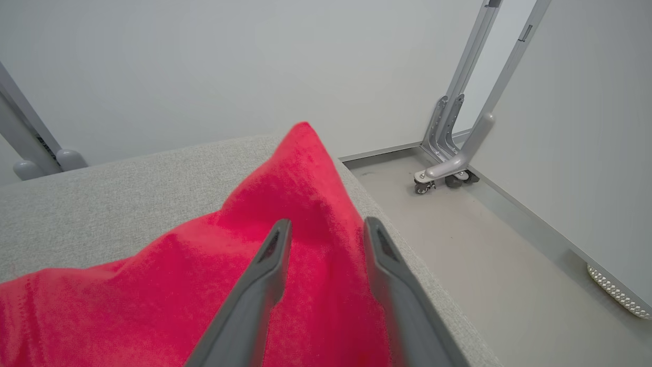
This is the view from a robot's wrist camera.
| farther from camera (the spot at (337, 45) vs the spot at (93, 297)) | The spot at (337, 45) |
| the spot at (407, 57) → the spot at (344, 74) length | 176 millimetres |
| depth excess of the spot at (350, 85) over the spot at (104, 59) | 244 millimetres |
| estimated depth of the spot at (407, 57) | 670 millimetres |
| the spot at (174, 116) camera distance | 548 millimetres |
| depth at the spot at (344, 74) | 645 millimetres |
